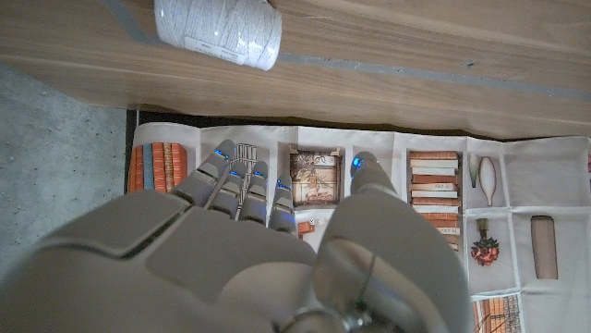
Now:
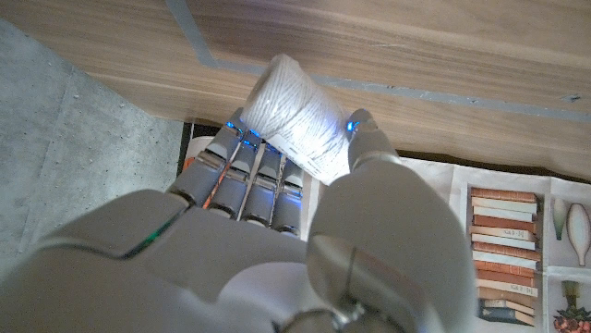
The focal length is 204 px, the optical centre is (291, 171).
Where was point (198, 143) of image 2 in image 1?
[144, 131]
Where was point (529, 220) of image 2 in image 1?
[453, 174]
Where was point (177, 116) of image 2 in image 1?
[117, 102]
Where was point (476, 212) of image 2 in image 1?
[414, 172]
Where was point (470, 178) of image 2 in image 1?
[408, 144]
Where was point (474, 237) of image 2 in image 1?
[413, 193]
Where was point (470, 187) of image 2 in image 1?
[408, 151]
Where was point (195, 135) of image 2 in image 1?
[140, 123]
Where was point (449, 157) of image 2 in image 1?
[390, 126]
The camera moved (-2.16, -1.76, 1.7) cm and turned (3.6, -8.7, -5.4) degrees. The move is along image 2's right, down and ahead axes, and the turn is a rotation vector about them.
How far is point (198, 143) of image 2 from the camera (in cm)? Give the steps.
Match in image 1: (144, 131)
Lens distortion: small
Corrected for the turn = (144, 131) rotated by (-3.6, 8.7, 5.4) degrees = (191, 136)
Parallax in x = 191 - 198 = -7 px, too small to triangulate
Depth ~ 45.0 cm
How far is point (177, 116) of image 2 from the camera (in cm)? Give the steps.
Match in image 1: (117, 102)
Lens distortion: small
Corrected for the turn = (117, 102) rotated by (-3.6, 8.7, 5.4) degrees = (173, 110)
Parallax in y = 110 - 116 = -6 px, too small to triangulate
Depth ~ 47.1 cm
